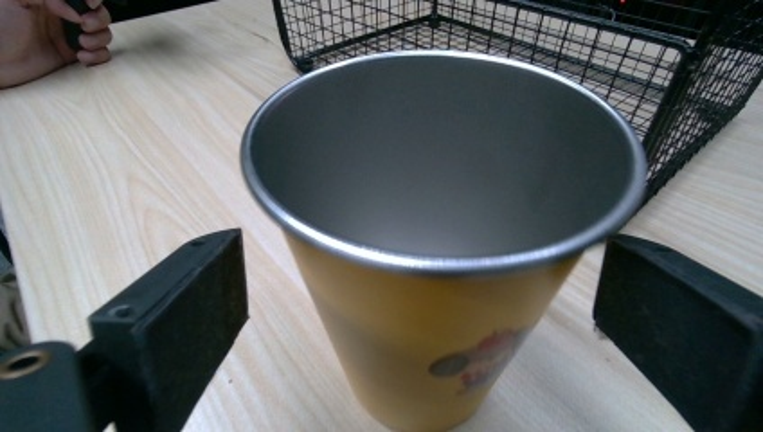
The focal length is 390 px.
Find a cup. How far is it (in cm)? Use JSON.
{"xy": [443, 168], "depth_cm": 14.0}
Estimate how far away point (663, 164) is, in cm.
24.1
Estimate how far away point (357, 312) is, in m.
0.080
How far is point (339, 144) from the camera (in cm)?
12.6
